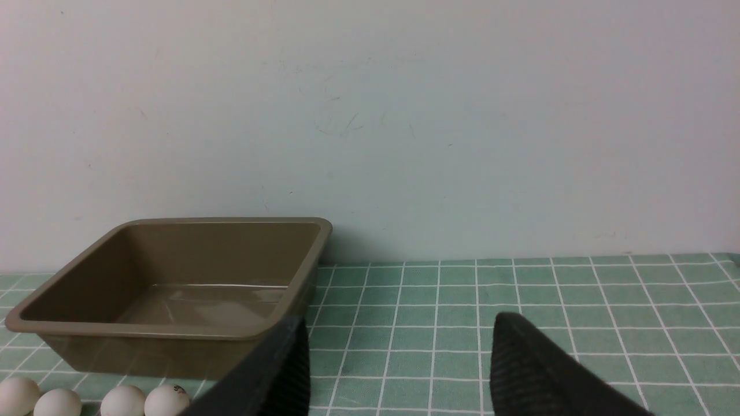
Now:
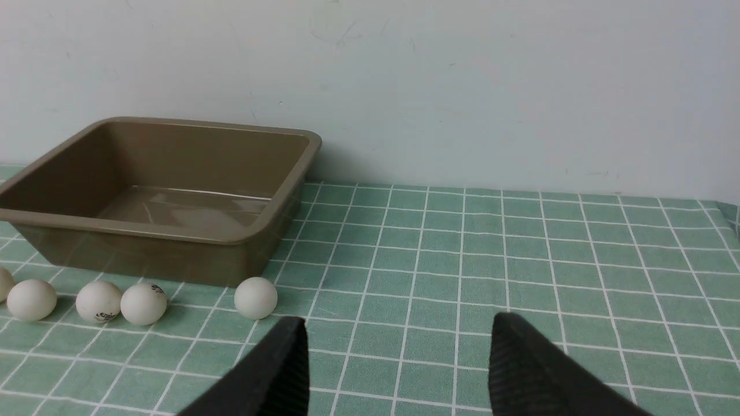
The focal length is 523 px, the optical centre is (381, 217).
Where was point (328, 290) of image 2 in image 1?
[348, 377]
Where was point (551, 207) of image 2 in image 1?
[564, 272]
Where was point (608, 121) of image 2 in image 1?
[608, 184]
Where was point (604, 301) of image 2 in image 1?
[627, 366]
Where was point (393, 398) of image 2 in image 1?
out of view
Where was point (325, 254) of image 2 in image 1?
[343, 339]
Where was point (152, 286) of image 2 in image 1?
[175, 387]
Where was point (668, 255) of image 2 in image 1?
[686, 313]
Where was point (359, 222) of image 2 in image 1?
[374, 302]
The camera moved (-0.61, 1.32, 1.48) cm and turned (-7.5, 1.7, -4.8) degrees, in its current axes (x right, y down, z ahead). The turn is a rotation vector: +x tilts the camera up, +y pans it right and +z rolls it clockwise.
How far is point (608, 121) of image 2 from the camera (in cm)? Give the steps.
Match in image 1: (608, 184)
Lens distortion: small
Without the rotation = (608, 184) rotated by (7.5, -1.7, 4.8) degrees = (598, 134)
Shift in y = 134 − 121 = 13 px
Pixels from centre = 134 − 217 = -83 px
Depth = (focal length × move down − pixels from centre × move ahead) ÷ shift = (523 × 1.32 − (-83) × 1.48) ÷ 13 = (690.36 − (-122.84)) ÷ 13 = 813.2 ÷ 13 = 62.6 cm
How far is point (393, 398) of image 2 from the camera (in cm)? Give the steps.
Match in image 1: out of view, so can't triangulate
Estimated depth ≈ 43.2 cm
